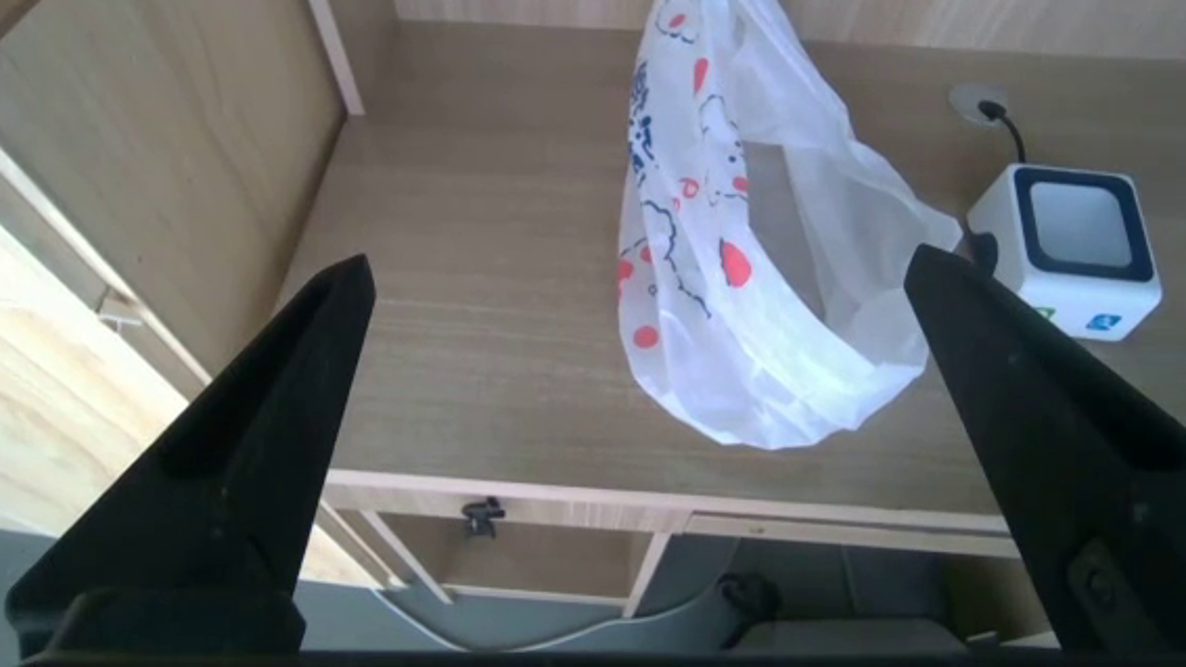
> From this photo, how wide is the bag @ (741, 226)? Give it in millimetres. Tell me briefly.
The width of the bag @ (741, 226) is 270 mm.
> Tell me the distance from the viewpoint to the scanner @ (1078, 237). Give it in millimetres. Tell me briefly.
The camera sees the scanner @ (1078, 237) at a depth of 475 mm.
> What's the depth of the bag @ (741, 226) in this frame? Give it in millimetres. Tell me briefly.
The bag @ (741, 226) is at a depth of 378 mm.
